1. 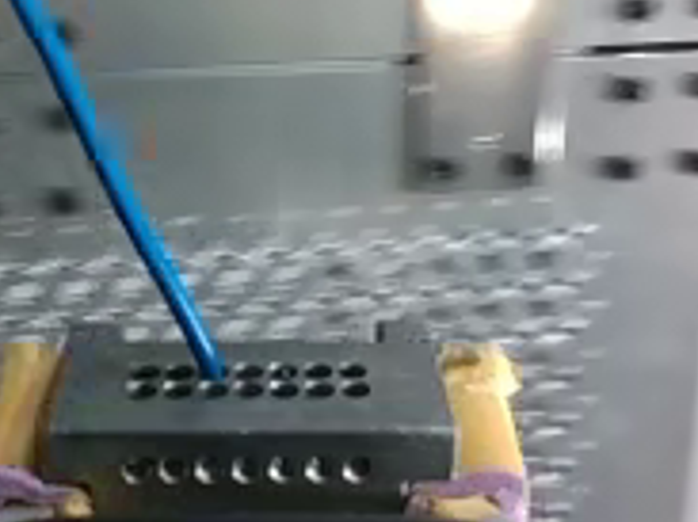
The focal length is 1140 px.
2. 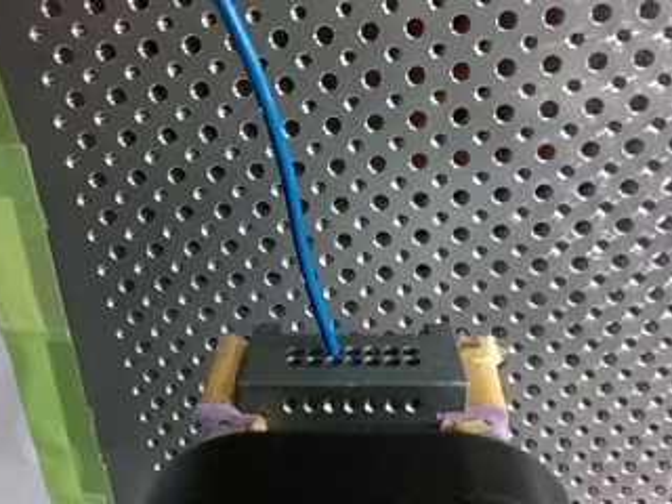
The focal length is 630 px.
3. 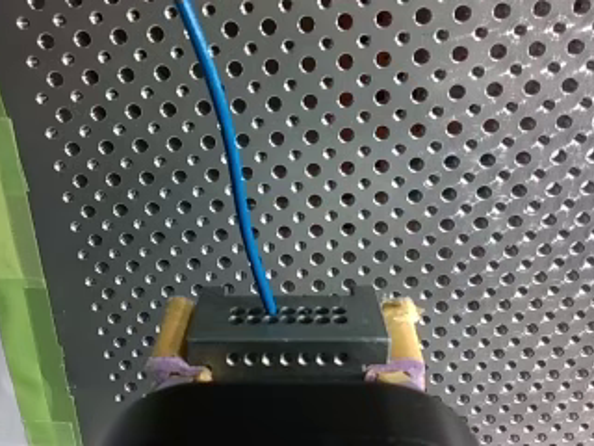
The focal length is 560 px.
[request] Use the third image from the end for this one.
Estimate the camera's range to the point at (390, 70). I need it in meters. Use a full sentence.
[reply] The distance between the lens and the point at (390, 70) is 0.423m.
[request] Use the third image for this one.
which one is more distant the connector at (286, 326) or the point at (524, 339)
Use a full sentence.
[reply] Depth comparison of the connector at (286, 326) and the point at (524, 339): the farther is the point at (524, 339).
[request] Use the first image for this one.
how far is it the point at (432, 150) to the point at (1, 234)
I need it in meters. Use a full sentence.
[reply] A string stretched from the point at (432, 150) to the point at (1, 234) would measure 0.162m.
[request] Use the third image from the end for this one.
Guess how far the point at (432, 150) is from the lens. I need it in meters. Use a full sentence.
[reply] The camera's distance to the point at (432, 150) comes out to 0.432m.
